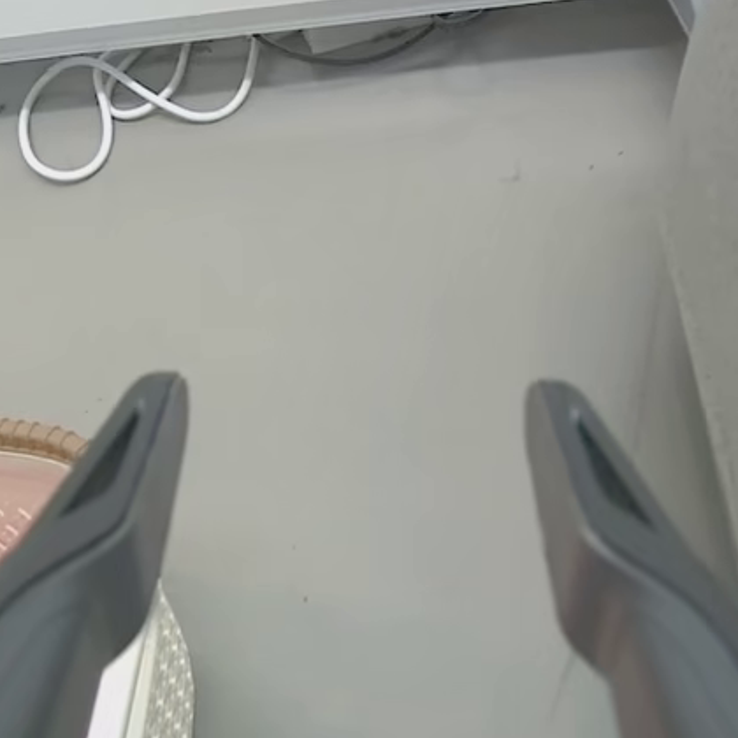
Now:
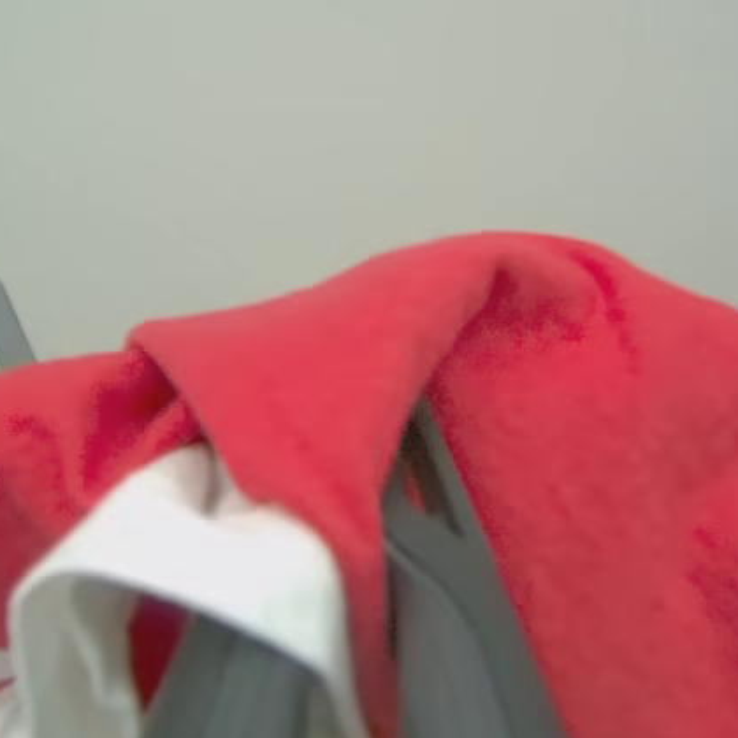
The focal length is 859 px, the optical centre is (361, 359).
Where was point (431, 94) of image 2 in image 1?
out of view
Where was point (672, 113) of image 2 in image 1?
out of view
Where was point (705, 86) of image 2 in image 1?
out of view
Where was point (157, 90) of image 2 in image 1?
out of view
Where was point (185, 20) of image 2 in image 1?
out of view
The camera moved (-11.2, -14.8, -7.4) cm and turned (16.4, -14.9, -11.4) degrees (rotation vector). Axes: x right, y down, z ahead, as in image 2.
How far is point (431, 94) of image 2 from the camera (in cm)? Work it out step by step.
In image 1: out of view, so can't triangulate
Estimated depth ≈ 61.5 cm
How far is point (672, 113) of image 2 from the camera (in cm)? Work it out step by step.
In image 1: out of view, so can't triangulate
Estimated depth ≈ 57.2 cm
